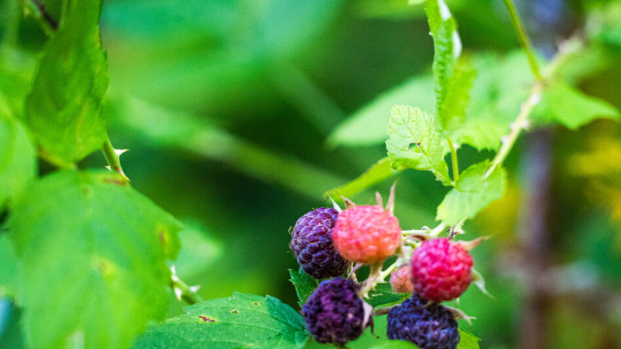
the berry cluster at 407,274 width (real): 3.1 cm
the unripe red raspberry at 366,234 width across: 1.2 cm
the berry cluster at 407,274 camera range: 13.2 cm
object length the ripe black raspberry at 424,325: 1.3 cm
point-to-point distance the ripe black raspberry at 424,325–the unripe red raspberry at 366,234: 1.8 cm
